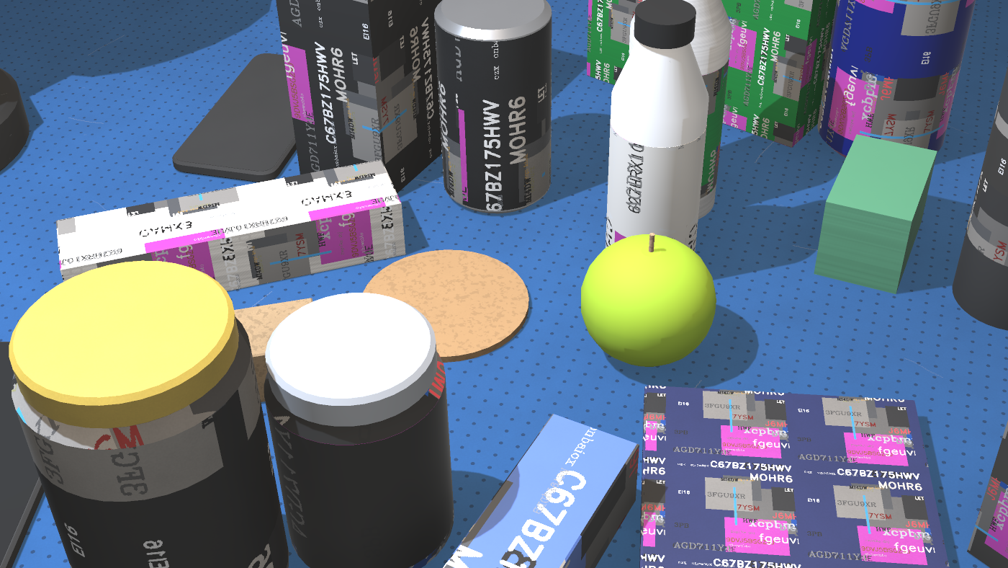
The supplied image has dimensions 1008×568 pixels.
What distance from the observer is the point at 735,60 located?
0.821 m

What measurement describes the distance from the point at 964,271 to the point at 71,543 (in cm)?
46.8

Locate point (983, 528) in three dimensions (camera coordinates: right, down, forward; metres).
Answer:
(0.206, 0.105, 0.557)

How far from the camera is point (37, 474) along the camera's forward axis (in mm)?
607

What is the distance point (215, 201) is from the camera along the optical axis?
729 mm

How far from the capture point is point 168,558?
19.46 inches

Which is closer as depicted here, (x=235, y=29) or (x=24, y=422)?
(x=24, y=422)

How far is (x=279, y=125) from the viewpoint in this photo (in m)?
0.847

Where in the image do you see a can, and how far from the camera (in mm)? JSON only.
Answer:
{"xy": [495, 101], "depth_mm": 726}

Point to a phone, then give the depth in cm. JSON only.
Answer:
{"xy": [245, 127], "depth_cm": 84.5}

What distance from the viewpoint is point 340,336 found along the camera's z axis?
523 mm

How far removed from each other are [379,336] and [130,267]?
0.100 metres

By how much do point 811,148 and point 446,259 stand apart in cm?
25.7

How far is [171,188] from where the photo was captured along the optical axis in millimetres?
806

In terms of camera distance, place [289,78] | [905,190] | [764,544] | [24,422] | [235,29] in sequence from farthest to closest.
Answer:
[235,29] → [289,78] → [905,190] → [764,544] → [24,422]

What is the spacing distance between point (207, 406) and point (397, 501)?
9.9cm

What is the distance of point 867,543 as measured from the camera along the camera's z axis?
56.2cm

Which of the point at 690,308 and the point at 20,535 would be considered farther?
the point at 690,308

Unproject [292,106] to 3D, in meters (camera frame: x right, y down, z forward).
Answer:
(-0.128, -0.107, 0.783)
